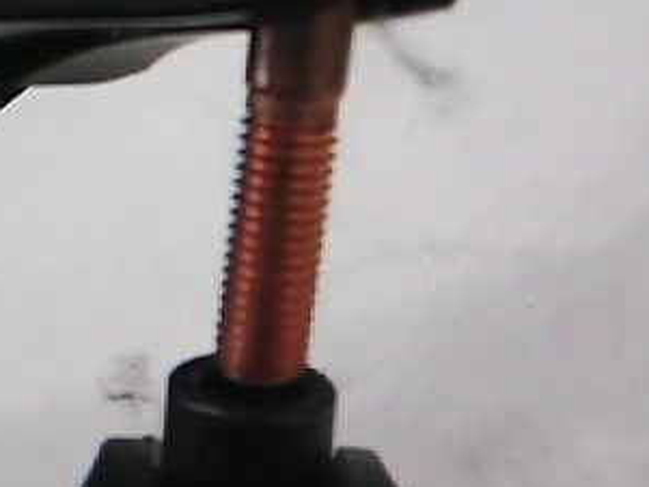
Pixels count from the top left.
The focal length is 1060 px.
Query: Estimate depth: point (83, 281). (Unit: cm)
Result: 45.7 centimetres
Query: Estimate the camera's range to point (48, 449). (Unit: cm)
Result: 38.6 centimetres
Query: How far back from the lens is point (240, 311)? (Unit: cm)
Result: 10.5 centimetres
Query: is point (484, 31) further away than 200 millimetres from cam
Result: Yes
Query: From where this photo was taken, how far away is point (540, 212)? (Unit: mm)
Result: 339 millimetres
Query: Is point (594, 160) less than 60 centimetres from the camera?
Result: Yes
